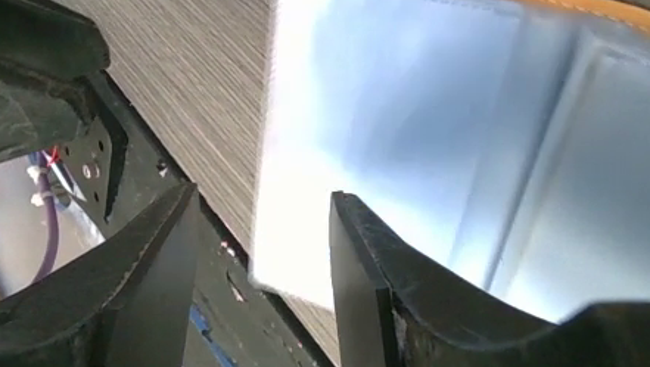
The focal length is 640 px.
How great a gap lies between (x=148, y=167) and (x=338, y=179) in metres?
0.176

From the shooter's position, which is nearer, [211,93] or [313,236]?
[313,236]

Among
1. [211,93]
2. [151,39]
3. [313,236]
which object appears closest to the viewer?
[313,236]

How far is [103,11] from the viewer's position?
0.992 ft

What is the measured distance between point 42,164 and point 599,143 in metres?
0.396

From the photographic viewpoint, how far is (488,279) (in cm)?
15.5

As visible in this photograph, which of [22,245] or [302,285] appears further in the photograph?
[22,245]

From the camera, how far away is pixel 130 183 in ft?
1.088

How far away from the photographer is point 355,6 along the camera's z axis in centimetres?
14.0

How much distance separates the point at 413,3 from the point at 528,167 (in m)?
0.042

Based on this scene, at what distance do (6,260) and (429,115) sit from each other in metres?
0.588

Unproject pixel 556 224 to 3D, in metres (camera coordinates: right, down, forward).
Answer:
(0.048, 0.008, 0.138)

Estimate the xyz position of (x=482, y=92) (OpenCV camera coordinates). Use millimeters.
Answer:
(33, -20, 138)

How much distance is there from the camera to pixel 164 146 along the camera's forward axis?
0.299 meters

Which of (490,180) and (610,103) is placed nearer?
(610,103)

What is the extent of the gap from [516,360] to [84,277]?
6.4 centimetres

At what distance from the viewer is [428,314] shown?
0.078m

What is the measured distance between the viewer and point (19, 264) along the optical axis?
1.892ft

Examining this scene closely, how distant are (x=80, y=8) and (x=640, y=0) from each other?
0.282 metres

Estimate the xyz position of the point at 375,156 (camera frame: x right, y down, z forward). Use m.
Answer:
(0.012, -0.007, 0.155)

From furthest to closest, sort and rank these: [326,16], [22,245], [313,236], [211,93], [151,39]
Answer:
[22,245] → [151,39] → [211,93] → [313,236] → [326,16]

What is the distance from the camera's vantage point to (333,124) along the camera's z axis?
15.5 centimetres

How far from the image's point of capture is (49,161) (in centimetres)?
41.9
